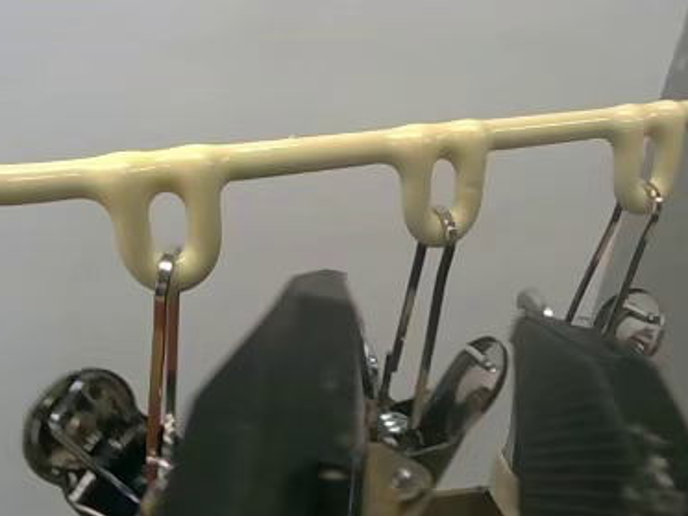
Checking: how far is pixel (x=61, y=65) from my camera right now?
A: 130.1 centimetres
B: 65.3 centimetres
B: 65.3 centimetres

Find the depth of pixel (x=287, y=69).
A: 113.5 centimetres
B: 70.8 centimetres
B: 70.8 centimetres

what is distance between pixel (x=341, y=415) and pixel (x=298, y=424)
0.5 centimetres.

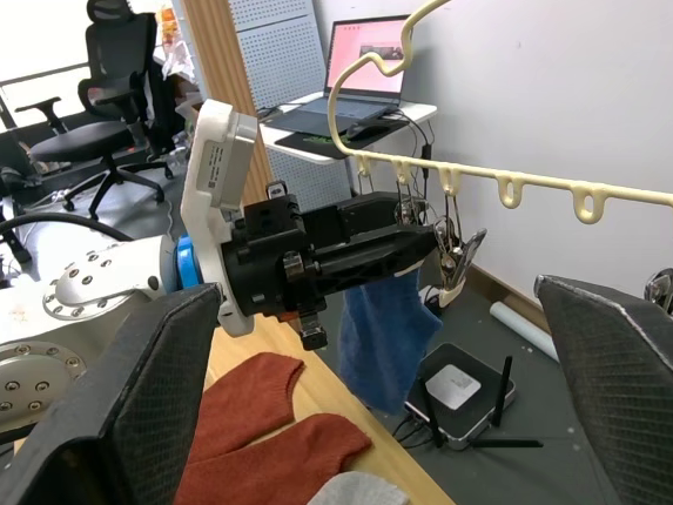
Checking: how far is pixel (x=522, y=320) from my camera right now?
A: 88.4 centimetres
B: 129.0 centimetres
C: 188.3 centimetres
B: 129.0 centimetres

Find the depth of pixel (x=303, y=472).
A: 62.8 centimetres
B: 36.7 centimetres
B: 36.7 centimetres

what is distance between pixel (x=175, y=409) and pixel (x=303, y=472)
A: 20.7 centimetres
B: 51.4 centimetres
C: 32.6 centimetres
D: 81.1 centimetres
C: 32.6 centimetres

